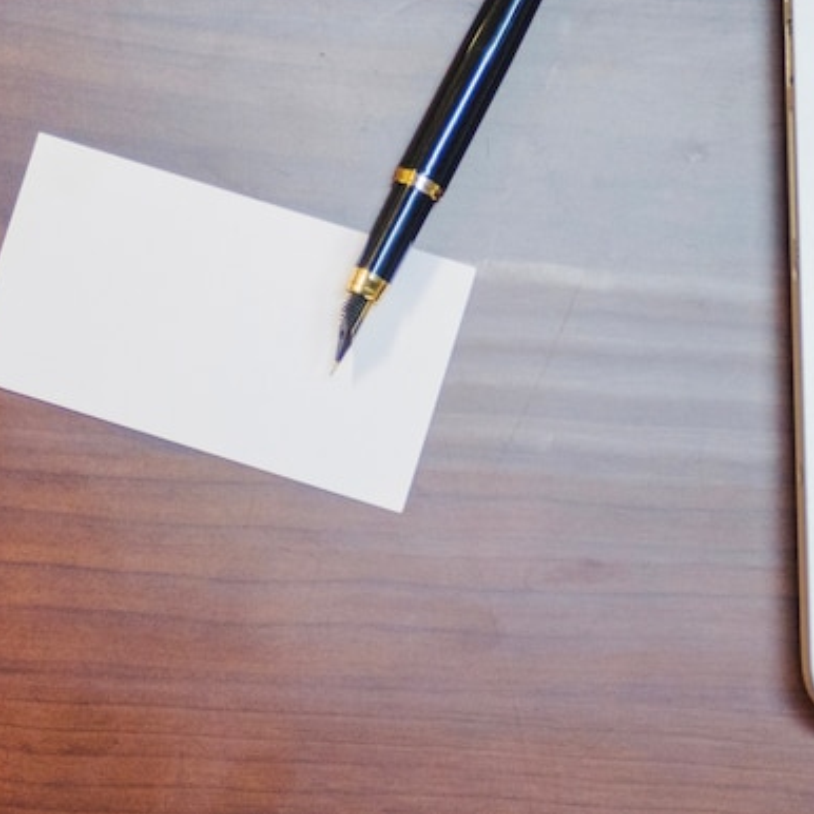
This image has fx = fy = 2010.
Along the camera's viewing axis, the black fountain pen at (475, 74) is 39.8 cm out.
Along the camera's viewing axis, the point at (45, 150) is 40.7 cm out.
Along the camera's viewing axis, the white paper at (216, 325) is 40.4 cm out.
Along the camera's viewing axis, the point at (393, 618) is 40.3 cm out.
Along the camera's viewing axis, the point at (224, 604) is 40.3 cm out.
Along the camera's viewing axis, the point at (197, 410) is 40.3 cm out.
